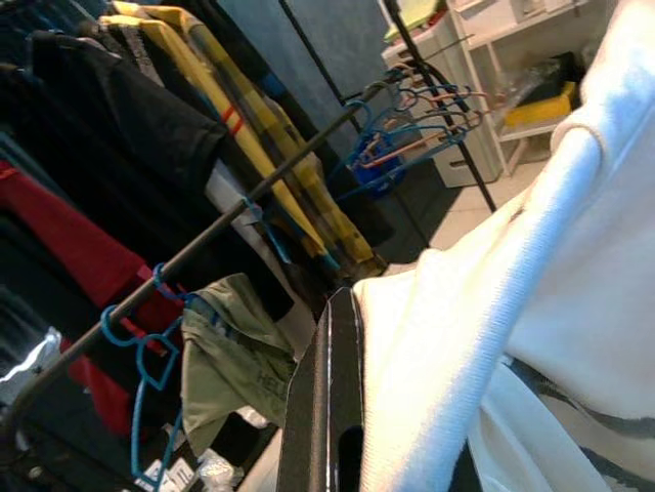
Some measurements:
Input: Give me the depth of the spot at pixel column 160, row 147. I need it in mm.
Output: 658
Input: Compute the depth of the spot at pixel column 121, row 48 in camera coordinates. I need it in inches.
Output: 27.6
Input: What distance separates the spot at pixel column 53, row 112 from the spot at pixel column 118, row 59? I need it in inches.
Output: 5.4
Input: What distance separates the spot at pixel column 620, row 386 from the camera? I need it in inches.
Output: 4.0
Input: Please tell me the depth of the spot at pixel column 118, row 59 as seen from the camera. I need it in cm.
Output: 65.8
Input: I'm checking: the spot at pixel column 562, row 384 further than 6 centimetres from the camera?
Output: yes
